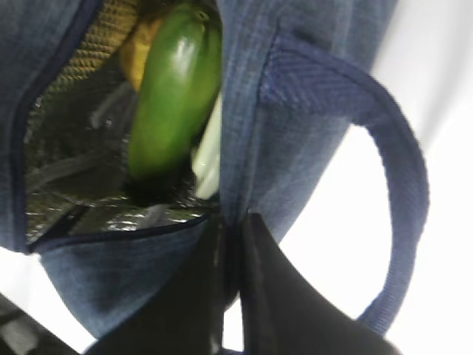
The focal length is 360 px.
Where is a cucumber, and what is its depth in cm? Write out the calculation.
Pixel: (179, 88)
Opposite edges: (140, 87), (213, 103)
Span in pixels = sqrt((213 - 140)**2 + (103 - 87)**2) = 75 px
Physical span ~ 3.8 cm
Distance from the camera = focal length * physical span / span in pixels = 360 * 3.8 / 75 = 18.2 cm
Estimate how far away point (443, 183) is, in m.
0.238
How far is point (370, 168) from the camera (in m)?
0.253
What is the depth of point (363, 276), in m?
0.264
